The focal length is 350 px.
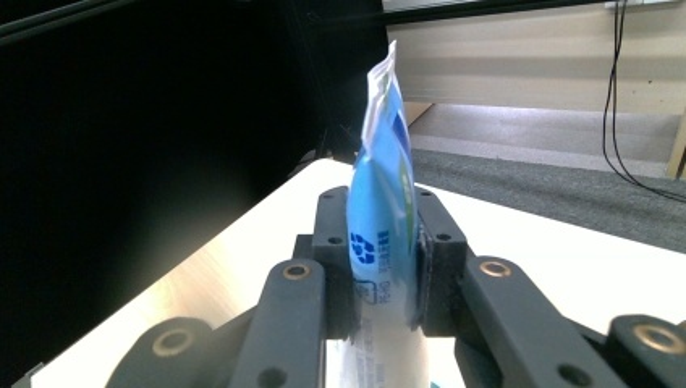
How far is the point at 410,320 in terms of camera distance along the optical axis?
0.277ft

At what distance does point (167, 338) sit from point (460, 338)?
0.061m

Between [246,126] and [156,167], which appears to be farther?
[246,126]

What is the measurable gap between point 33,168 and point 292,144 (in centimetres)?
83.4

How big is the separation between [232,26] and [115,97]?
1.462 feet

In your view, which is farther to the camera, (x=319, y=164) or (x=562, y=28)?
(x=562, y=28)

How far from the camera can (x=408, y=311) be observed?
0.083 m

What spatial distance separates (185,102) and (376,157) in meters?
1.228

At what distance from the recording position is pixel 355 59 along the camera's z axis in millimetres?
1311

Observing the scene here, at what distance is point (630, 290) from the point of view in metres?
0.312

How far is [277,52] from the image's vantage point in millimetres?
1335

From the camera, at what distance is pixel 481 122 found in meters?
1.853

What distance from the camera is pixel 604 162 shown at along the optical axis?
1370mm

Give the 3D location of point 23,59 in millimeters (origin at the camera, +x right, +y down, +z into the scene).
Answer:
(-802, -339, 880)

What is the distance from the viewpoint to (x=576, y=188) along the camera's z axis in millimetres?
1319

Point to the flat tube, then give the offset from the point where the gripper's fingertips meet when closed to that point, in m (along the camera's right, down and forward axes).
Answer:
(382, 194), offset (-0.001, -0.006, -0.040)

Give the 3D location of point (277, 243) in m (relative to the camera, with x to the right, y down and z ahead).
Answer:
(-0.094, 0.072, 0.508)
